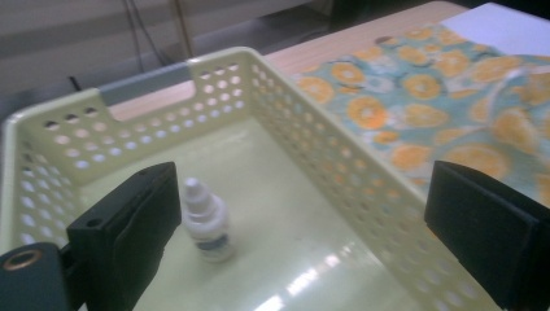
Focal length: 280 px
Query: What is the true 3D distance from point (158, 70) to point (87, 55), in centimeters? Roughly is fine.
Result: 118 cm.
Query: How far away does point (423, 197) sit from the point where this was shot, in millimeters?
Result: 160 mm.
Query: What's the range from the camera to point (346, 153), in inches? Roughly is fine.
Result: 8 in.
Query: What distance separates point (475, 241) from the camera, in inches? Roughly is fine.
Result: 3 in.
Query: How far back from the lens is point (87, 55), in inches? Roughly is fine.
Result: 46 in.
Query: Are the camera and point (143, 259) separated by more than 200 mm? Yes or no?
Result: No.
